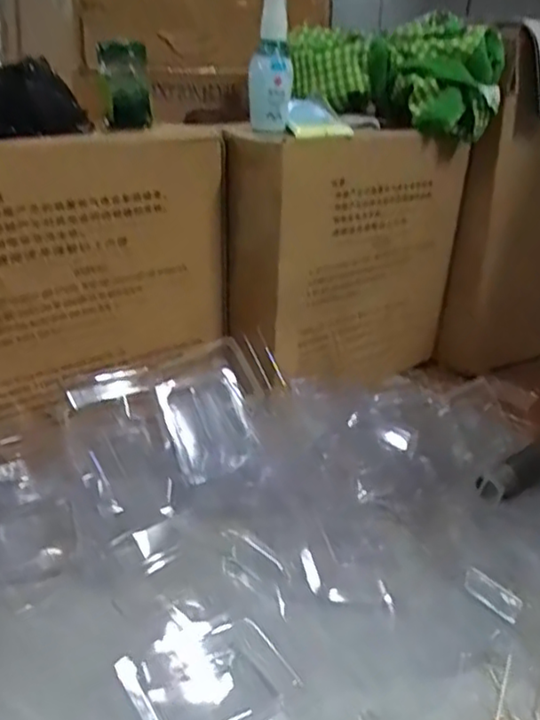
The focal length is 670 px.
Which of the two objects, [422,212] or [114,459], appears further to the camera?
[422,212]

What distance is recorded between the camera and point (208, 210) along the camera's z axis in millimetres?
629

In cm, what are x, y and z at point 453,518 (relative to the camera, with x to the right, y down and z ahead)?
(15.0, 12.9, 54.6)

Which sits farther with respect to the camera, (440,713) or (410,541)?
(410,541)

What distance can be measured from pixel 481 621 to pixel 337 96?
533mm

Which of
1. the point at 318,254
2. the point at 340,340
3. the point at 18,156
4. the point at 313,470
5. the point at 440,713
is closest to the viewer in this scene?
the point at 440,713

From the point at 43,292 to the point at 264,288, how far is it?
207 millimetres

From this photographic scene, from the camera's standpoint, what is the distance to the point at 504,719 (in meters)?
0.372

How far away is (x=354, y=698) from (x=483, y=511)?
0.225m

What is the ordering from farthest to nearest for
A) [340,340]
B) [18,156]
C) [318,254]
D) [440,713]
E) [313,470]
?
1. [340,340]
2. [318,254]
3. [313,470]
4. [18,156]
5. [440,713]

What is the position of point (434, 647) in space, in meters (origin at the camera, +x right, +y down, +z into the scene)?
(0.105, 0.183, 0.422)

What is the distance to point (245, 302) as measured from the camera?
0.669 m

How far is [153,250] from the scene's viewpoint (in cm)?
59.6

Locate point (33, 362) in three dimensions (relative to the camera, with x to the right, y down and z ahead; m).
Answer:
(-0.197, 0.002, 0.559)

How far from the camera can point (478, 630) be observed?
43.4 centimetres

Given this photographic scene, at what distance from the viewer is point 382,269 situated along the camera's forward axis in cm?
72.2

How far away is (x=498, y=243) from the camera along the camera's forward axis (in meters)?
0.782

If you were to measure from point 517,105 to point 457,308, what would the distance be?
23.1 cm

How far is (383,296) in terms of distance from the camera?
74.2 cm

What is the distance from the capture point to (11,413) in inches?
22.14

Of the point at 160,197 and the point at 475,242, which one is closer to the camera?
the point at 160,197

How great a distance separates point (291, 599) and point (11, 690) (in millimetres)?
184

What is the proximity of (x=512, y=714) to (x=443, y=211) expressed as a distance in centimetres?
52.8
